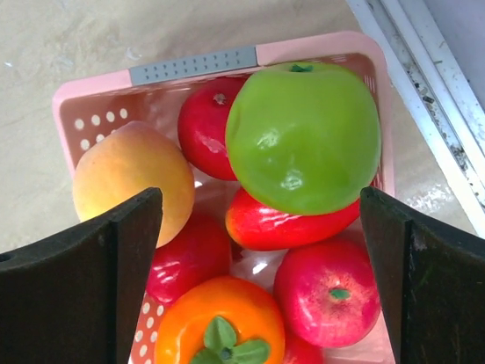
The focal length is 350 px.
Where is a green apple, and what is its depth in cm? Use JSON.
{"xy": [303, 138], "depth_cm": 15.0}
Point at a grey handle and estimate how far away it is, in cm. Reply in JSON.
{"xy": [197, 65], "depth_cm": 19.3}
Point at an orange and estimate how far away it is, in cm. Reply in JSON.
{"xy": [223, 329], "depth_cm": 21.2}
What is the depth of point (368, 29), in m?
0.241
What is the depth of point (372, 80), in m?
0.178
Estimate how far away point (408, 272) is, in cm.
10.1
